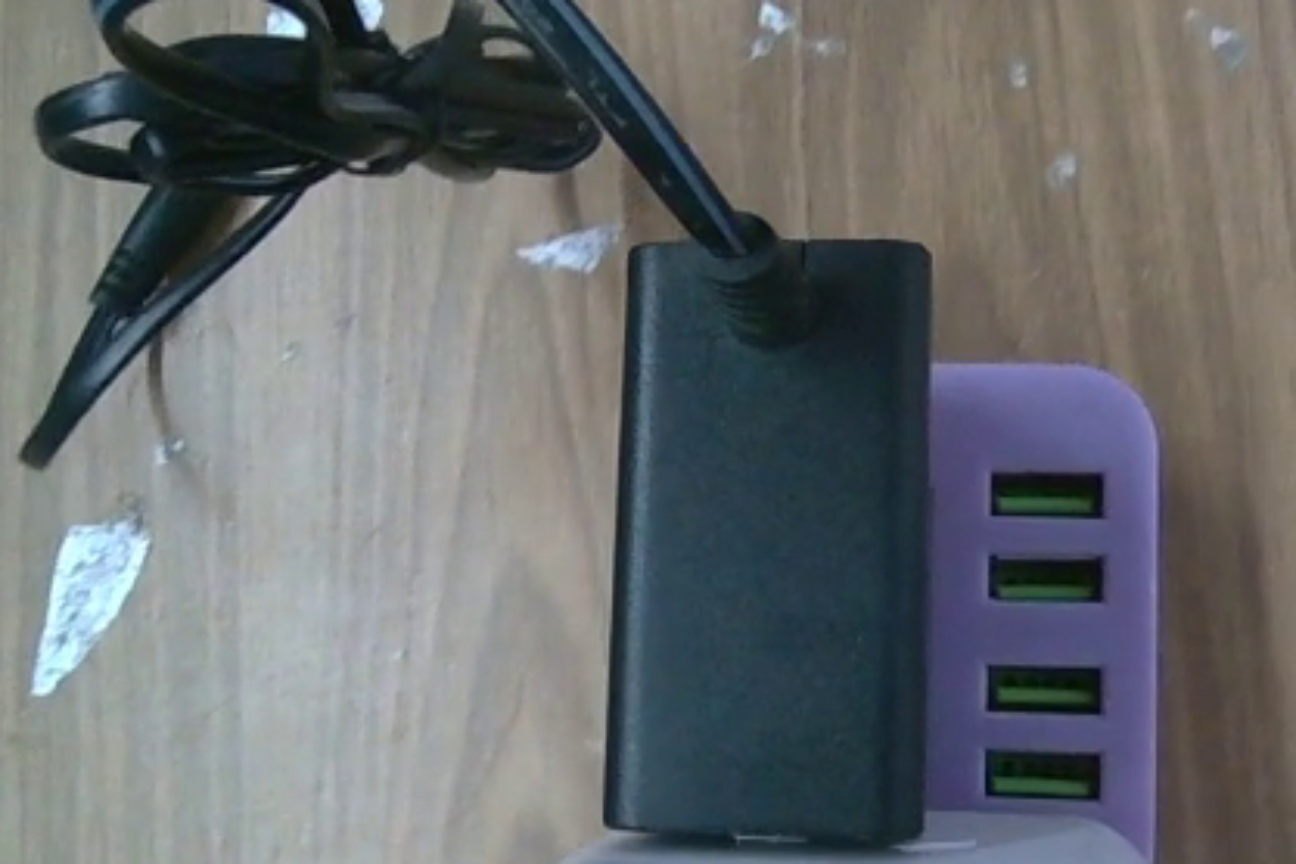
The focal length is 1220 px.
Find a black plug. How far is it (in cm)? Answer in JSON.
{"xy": [775, 411], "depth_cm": 9.8}
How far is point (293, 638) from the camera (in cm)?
17.4
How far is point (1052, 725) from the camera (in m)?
0.136
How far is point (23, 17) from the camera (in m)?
0.187
